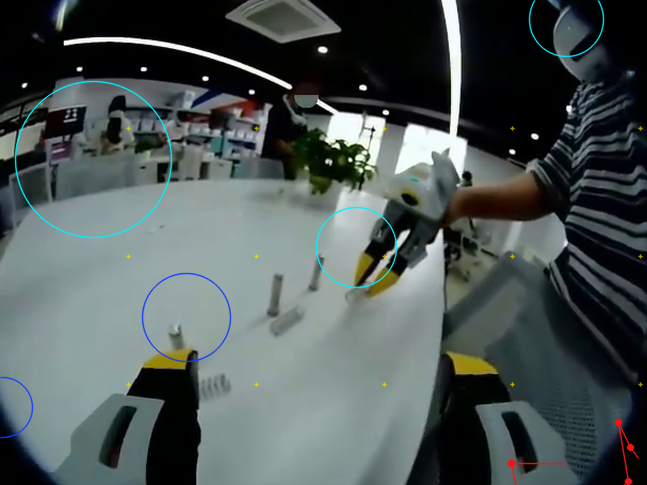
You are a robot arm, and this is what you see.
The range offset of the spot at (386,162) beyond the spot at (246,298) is 422.4 cm.
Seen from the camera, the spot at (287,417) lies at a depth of 14.7 cm.
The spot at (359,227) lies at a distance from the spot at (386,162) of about 427.1 cm.
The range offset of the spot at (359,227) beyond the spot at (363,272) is 48.5 cm.
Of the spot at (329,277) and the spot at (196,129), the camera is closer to the spot at (329,277).
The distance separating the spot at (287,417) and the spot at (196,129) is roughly 484.3 cm.
